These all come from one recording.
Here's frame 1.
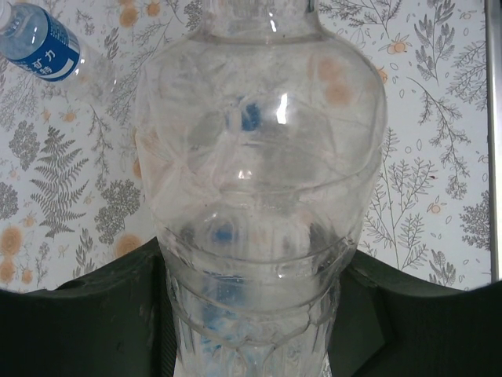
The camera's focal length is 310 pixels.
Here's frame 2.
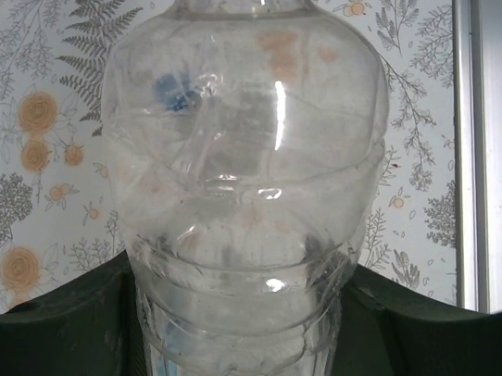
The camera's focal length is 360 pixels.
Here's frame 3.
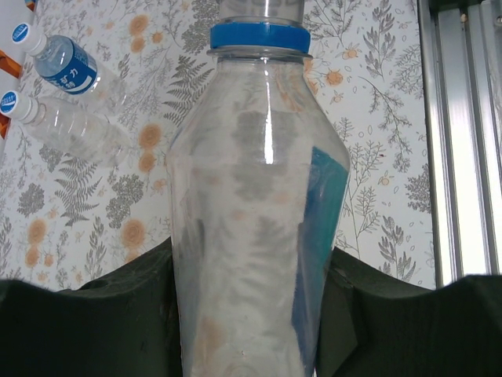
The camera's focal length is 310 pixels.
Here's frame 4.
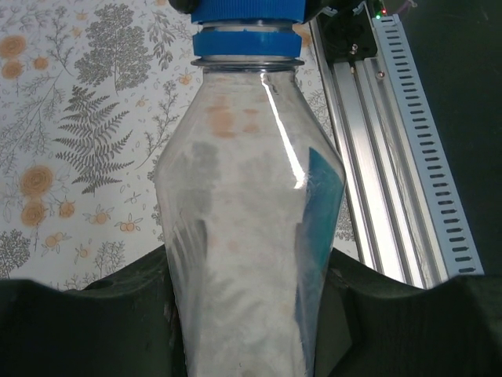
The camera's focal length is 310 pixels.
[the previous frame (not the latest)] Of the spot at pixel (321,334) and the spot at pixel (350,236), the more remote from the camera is the spot at pixel (350,236).
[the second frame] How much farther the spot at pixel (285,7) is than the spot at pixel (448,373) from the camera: thirty-one centimetres.
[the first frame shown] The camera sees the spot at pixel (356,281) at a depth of eight centimetres.
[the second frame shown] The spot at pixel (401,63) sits thirty-one centimetres from the camera.
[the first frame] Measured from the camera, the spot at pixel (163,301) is ten centimetres away.
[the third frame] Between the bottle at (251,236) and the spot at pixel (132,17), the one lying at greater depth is the spot at pixel (132,17).
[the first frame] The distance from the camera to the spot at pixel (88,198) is forty centimetres.
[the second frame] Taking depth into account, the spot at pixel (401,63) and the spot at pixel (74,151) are thirty centimetres apart.
